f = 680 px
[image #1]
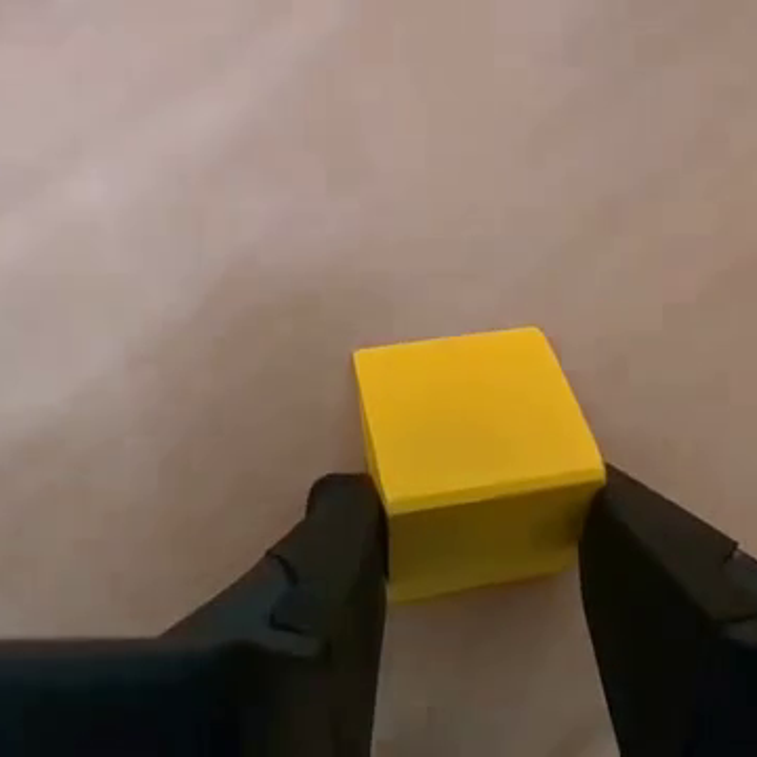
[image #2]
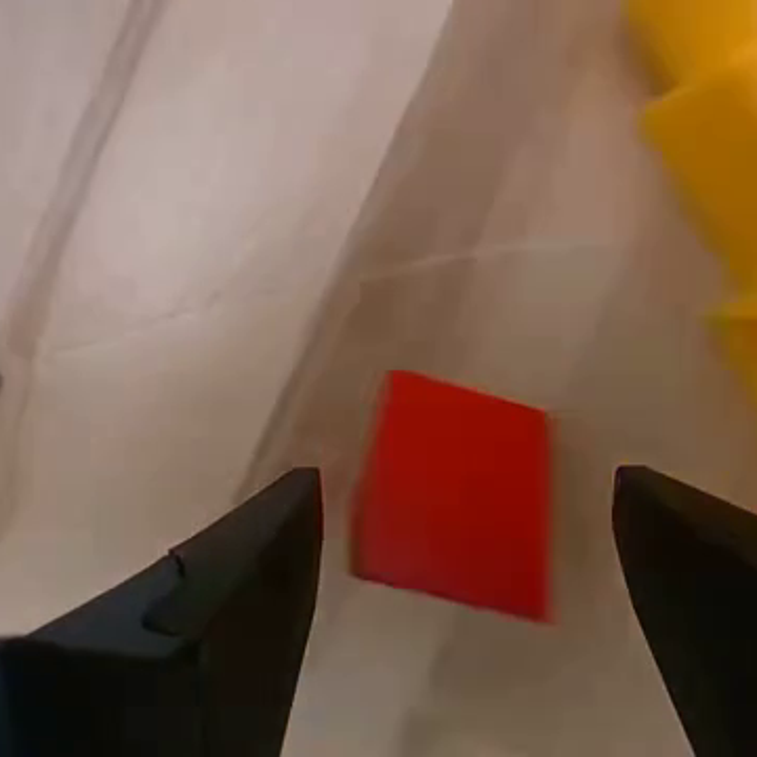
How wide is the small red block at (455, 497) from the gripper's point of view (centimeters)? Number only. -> 3.2
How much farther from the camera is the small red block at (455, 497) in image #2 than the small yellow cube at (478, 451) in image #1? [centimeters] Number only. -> 2.3
